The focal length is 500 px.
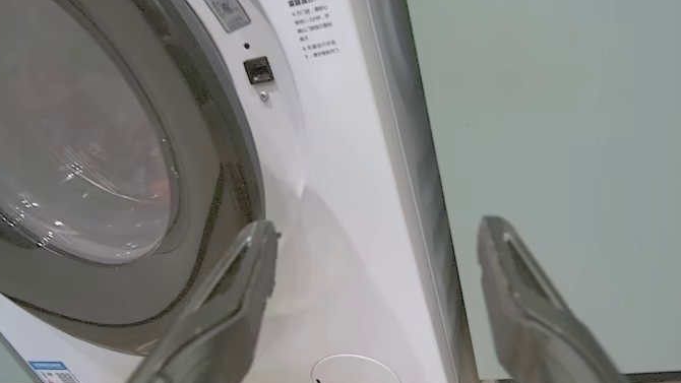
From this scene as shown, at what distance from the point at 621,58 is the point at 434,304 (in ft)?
1.003

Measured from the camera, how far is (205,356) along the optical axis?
0.248ft

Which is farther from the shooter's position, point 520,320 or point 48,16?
point 48,16

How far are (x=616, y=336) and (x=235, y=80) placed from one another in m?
0.458

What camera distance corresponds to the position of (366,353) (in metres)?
0.582

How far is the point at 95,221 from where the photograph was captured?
1.878 ft

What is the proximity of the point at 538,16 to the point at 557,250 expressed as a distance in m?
0.223

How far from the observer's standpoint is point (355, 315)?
550 mm

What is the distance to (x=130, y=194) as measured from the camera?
54.6 cm

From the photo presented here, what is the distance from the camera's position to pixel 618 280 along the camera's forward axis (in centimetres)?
46.6

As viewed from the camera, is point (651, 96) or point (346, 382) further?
point (346, 382)

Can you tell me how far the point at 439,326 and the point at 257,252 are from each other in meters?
0.489

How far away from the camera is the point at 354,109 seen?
411mm

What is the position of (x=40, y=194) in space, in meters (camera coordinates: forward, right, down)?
(0.578, -0.338, 0.003)

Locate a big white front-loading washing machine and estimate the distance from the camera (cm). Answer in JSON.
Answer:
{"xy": [354, 194], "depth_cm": 45.9}

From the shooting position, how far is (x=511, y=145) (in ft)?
1.340

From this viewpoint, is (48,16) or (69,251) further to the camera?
(69,251)

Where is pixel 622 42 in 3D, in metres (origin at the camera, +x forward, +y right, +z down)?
(0.346, 0.209, -0.110)
